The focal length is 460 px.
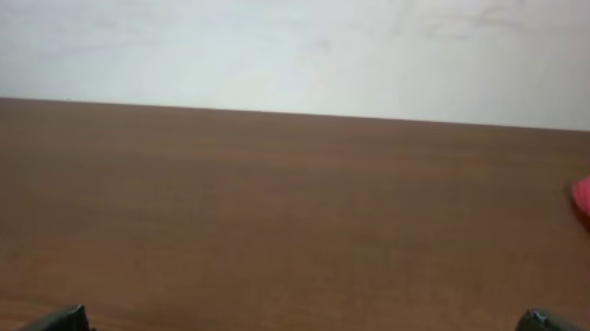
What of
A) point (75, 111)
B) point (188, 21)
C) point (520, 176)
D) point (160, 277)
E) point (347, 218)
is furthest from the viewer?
point (75, 111)

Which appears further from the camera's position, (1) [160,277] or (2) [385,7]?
(2) [385,7]

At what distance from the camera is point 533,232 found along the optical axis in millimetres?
396

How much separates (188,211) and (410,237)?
20.6 centimetres

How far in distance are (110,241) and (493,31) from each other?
0.479m

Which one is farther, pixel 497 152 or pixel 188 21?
pixel 188 21

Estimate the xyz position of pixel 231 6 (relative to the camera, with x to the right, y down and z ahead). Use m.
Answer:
(-0.081, -0.202, 0.578)

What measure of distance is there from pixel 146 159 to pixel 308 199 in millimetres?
205

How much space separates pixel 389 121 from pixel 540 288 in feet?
1.028

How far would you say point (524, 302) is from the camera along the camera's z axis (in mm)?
326

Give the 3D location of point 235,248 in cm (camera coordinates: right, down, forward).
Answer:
(-5.0, 7.0, 38.6)

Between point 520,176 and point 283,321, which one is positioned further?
point 520,176

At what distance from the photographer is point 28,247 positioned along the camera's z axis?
0.393 metres

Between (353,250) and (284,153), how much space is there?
0.184 m

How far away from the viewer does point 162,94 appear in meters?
0.658

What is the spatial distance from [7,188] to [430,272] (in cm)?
42.7

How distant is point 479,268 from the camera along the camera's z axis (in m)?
0.357

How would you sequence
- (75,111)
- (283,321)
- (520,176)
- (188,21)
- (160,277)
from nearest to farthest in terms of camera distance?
(283,321) → (160,277) → (520,176) → (188,21) → (75,111)

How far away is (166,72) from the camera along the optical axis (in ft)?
2.098

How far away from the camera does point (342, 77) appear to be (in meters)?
0.599

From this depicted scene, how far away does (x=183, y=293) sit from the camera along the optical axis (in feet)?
1.123

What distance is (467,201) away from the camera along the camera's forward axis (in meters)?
0.440

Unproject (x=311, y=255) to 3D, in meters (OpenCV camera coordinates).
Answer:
(0.013, 0.074, 0.375)
